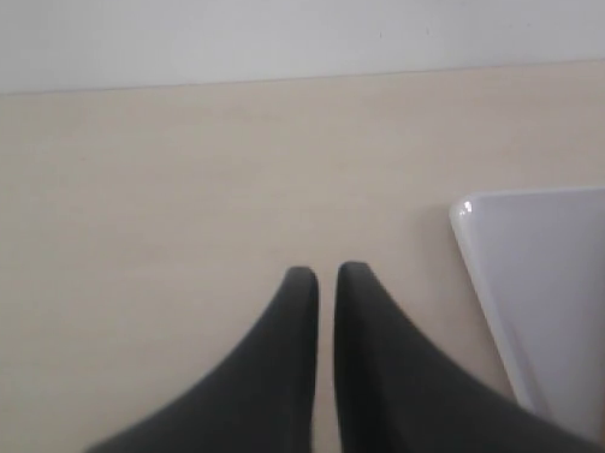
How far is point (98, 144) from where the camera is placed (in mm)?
563

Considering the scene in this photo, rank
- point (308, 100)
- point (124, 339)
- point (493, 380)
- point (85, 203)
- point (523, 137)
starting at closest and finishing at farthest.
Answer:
point (493, 380)
point (124, 339)
point (85, 203)
point (523, 137)
point (308, 100)

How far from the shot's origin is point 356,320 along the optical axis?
0.09 m

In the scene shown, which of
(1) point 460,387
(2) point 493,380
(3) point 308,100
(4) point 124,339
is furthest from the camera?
(3) point 308,100

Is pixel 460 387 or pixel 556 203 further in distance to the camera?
pixel 556 203

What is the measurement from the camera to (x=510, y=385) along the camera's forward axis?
1.042ft

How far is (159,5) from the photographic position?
1.983 ft

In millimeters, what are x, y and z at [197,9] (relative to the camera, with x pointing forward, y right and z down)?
(607, -109, -227)

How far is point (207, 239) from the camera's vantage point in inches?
17.18

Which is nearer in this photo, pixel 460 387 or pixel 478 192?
pixel 460 387

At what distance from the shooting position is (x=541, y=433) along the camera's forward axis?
62 mm

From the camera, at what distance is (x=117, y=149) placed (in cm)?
55.3

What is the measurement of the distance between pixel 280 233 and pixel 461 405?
0.37m

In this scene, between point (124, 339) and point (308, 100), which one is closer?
point (124, 339)

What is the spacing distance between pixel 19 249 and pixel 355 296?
401mm

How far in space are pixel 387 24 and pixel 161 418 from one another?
0.61m

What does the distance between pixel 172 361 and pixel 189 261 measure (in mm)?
86

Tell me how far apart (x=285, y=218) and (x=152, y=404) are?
172 millimetres

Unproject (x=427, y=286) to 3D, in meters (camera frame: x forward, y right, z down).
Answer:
(0.382, 0.080, 0.038)

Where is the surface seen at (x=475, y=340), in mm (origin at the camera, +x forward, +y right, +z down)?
(344, 100, 65)

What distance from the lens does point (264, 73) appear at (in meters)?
0.65

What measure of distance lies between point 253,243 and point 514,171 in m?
0.22

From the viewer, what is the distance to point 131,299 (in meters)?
0.39
